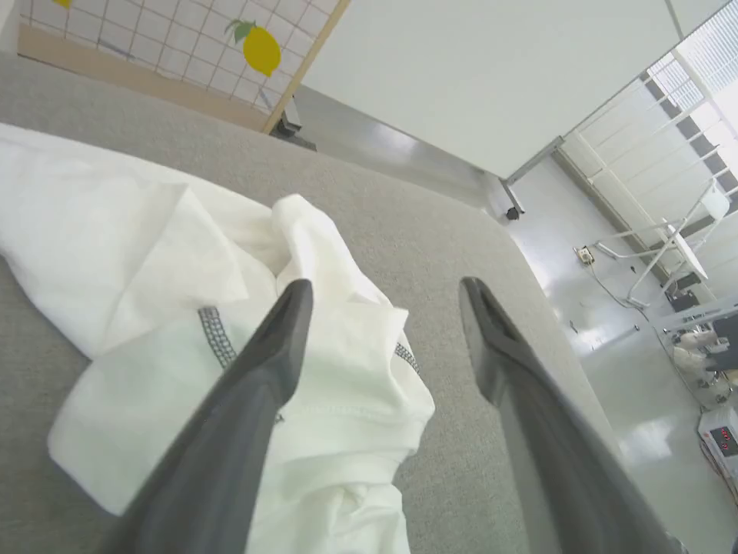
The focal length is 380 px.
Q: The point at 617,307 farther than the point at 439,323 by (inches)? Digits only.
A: 66.1
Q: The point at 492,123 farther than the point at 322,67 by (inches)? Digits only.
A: 14.5
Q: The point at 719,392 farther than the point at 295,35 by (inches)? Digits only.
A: 52.7
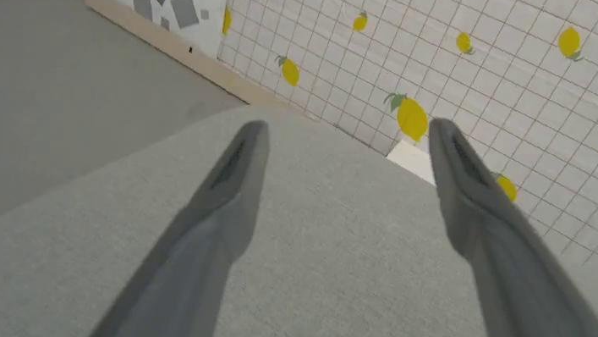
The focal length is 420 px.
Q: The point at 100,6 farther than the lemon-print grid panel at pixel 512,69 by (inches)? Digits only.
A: 21.0
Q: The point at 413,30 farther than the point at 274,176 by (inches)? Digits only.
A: 17.9
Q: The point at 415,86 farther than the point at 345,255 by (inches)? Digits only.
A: 22.4
